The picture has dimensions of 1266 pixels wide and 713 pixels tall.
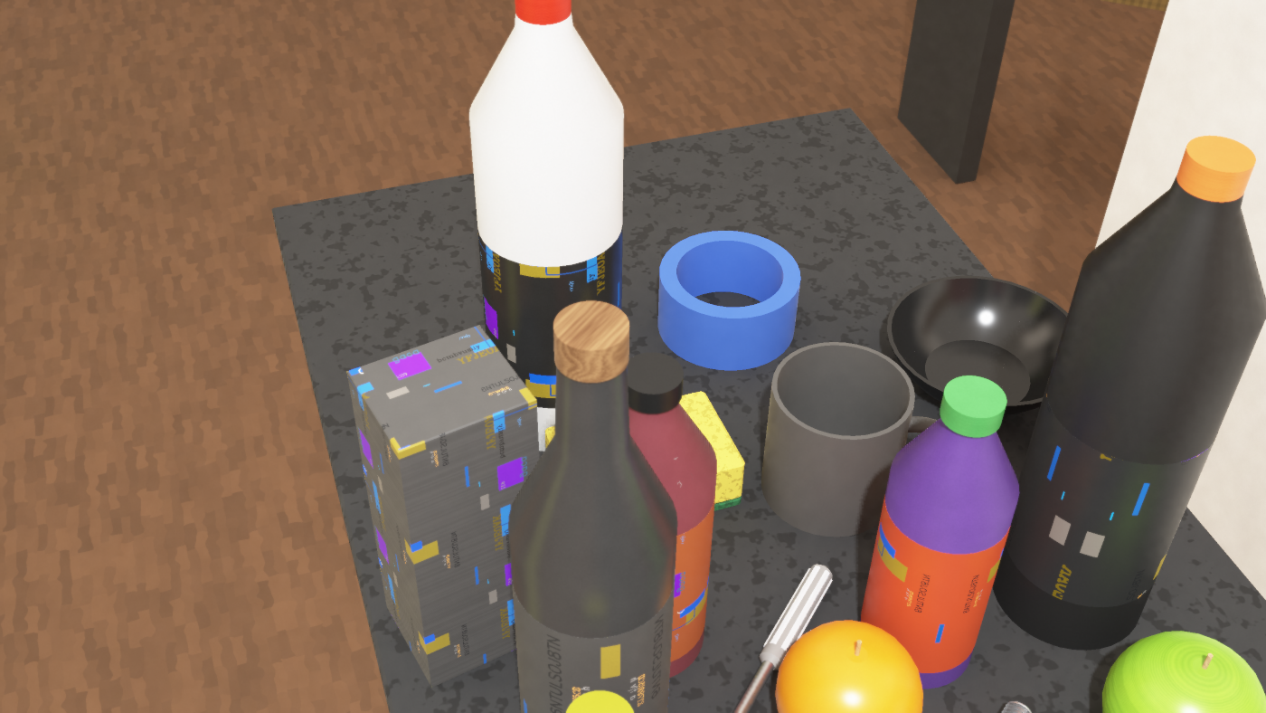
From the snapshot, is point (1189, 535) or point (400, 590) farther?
point (1189, 535)

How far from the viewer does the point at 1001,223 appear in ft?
8.553

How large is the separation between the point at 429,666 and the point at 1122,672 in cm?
36.9

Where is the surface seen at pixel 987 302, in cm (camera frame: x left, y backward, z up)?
(-25.6, -98.8, 3.9)

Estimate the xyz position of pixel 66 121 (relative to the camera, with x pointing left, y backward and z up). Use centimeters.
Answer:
(116.8, -282.5, 48.4)

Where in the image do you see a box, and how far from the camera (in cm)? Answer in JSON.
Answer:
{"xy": [446, 492], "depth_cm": 67.4}

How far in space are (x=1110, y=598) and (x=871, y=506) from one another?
15.0 centimetres

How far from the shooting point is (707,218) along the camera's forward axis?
110.0 cm

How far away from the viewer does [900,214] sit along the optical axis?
1107 millimetres

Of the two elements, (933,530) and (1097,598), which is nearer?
(933,530)

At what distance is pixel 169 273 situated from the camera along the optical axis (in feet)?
8.063

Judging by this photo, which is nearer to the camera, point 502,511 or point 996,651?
point 502,511

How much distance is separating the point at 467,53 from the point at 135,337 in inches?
42.54

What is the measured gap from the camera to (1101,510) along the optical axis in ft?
2.350

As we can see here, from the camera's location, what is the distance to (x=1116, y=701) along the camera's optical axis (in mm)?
710

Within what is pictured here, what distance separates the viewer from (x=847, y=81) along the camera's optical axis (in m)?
2.986

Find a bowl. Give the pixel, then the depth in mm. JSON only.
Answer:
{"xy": [977, 337], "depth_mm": 987}

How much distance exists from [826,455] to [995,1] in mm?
1845

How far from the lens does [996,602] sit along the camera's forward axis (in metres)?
0.817
